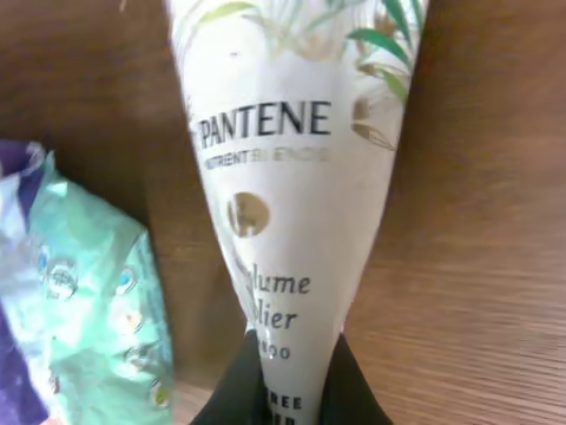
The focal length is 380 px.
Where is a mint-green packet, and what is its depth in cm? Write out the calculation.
Position in the image: (111, 365)
Opposite edges: (47, 297), (159, 282)
Size in the image = sqrt((159 - 47)^2 + (297 - 282)^2) = 113 px
Actual size ≈ 4.2 cm
Depth = focal length * actual size / size in the image = 380 * 4.2 / 113 = 14.1 cm
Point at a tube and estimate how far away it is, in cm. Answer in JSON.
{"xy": [295, 66], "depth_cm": 6.0}
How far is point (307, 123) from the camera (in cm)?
6.1
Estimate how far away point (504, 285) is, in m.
0.097
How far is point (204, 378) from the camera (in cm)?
17.3
